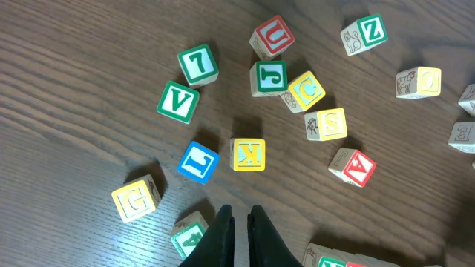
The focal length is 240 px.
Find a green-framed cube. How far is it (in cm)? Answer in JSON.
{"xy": [180, 97], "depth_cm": 21.7}
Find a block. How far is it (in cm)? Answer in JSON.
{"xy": [272, 39], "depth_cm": 23.2}
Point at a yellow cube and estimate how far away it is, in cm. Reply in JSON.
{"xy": [248, 148], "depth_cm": 22.7}
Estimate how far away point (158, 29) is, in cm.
24.4
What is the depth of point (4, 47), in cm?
22.2
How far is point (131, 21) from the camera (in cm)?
23.9
